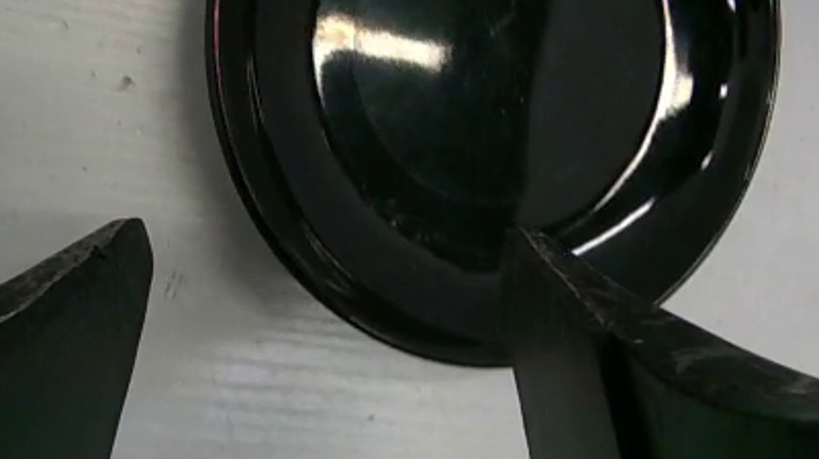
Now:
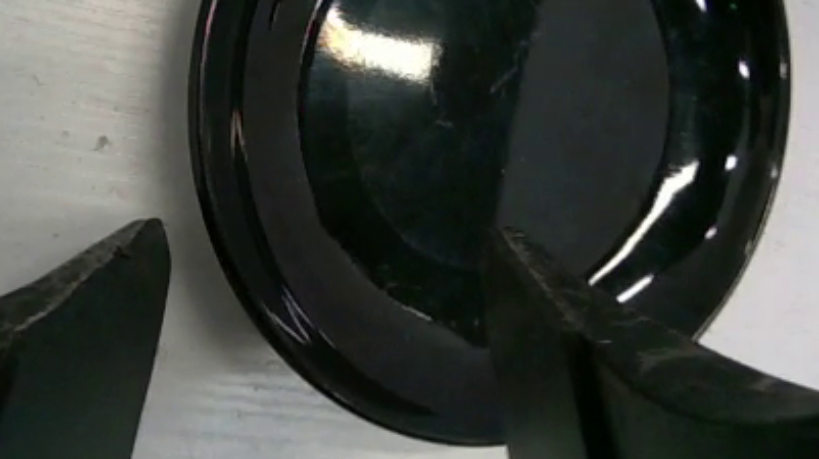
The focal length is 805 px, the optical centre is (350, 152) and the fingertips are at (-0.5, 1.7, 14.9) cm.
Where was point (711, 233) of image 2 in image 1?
[707, 162]
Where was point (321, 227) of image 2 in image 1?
[332, 162]
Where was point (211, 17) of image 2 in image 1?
out of view
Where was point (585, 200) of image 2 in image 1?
[582, 139]
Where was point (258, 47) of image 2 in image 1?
out of view
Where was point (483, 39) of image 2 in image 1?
out of view
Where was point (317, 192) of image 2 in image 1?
[328, 129]
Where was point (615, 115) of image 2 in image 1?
[610, 57]
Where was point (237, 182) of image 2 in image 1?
[254, 121]
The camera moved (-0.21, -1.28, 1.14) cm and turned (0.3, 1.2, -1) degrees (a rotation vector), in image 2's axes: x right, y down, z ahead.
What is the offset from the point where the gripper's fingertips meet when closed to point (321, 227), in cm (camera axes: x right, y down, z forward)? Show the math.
Same point in image 1: (332, 162)
Lens distortion: small
Corrected for the turn = (332, 162) rotated by (-0.3, -1.2, 1) degrees = (315, 166)
Parallax in y = 166 − 227 = -61 px
Pixels from centre = 166 − 152 = 14 px
Depth = (focal length × move down − pixels from centre × move ahead) ÷ parallax = (805 × (-1.28) − 14 × 1.14) ÷ (-61) = (-1030.4 − 15.96) ÷ (-61) = -1046.36 ÷ (-61) = 17.2 cm
Right of the camera = (x − centre x) × depth ÷ focal length = (321 − 350) × 17.2 ÷ 805 = -0.6 cm
Down from the camera = (y − centre y) × depth ÷ focal length = (227 − 152) × 17.2 ÷ 805 = 1.6 cm
From the fingertips = (right, down, depth) − fingertips = (-0.6, 1.6, 17.2) − (-0.5, 1.7, 14.9) = (-0.1, -0.1, 2.3) cm
Would closing now pinch that exact spot? maybe
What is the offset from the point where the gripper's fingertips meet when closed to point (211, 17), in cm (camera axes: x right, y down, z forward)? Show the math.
Same point in image 1: out of view, so can't triangulate
Estimated depth ≈ 14.4 cm
Right of the camera = (x − centre x) × depth ÷ focal length = (211 − 350) × 14.4 ÷ 805 = -2.5 cm
Down from the camera = (y − centre y) × depth ÷ focal length = (17 − 152) × 14.4 ÷ 805 = -2.4 cm
From the fingertips = (right, down, depth) − fingertips = (-2.5, -2.4, 14.4) − (-0.5, 1.7, 14.9) = (-2.0, -4.1, -0.5) cm
Would closing now pinch that exact spot? no
